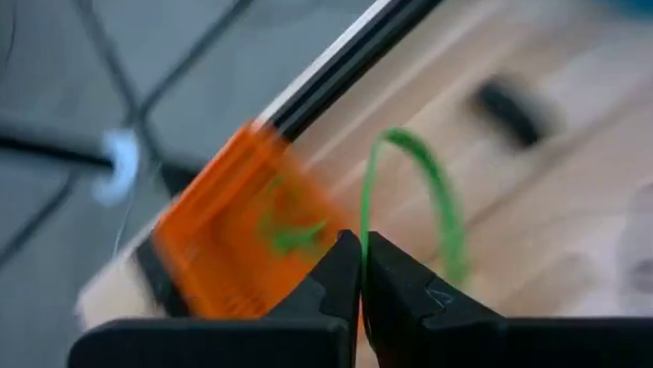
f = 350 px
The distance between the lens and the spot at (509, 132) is 225 mm.
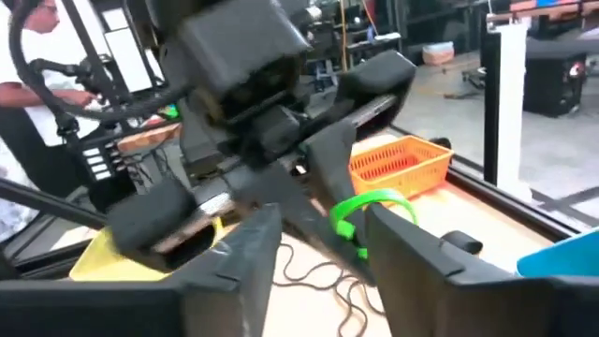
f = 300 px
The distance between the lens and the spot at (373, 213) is 96 mm.
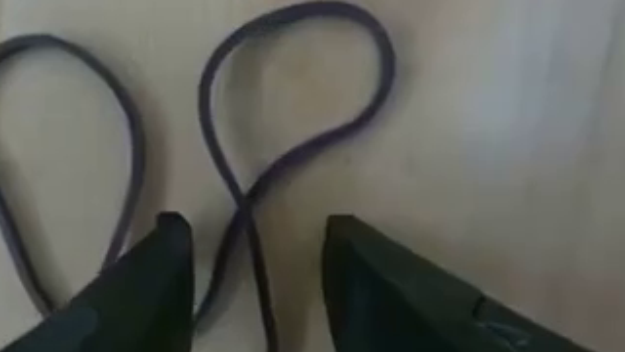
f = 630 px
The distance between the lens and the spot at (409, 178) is 102 mm.
